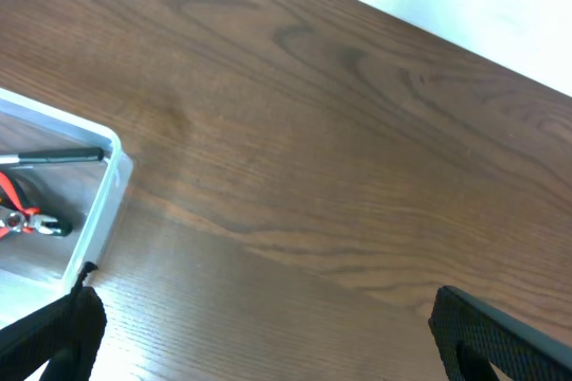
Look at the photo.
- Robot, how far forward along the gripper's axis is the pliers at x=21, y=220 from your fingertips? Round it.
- 22 cm
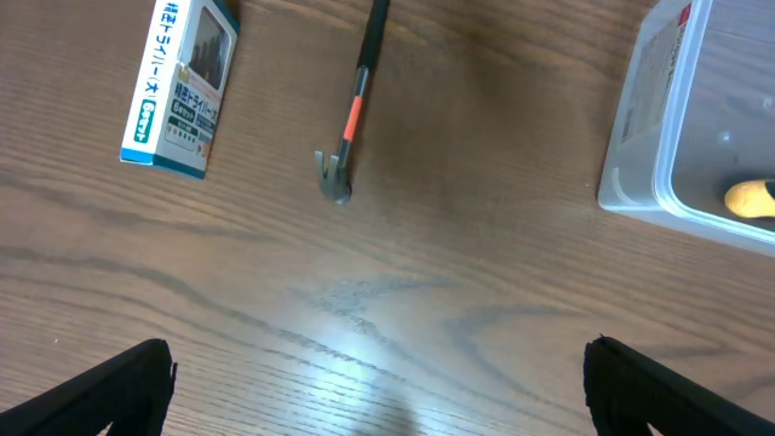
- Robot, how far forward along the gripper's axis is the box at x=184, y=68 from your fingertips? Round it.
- 20 cm
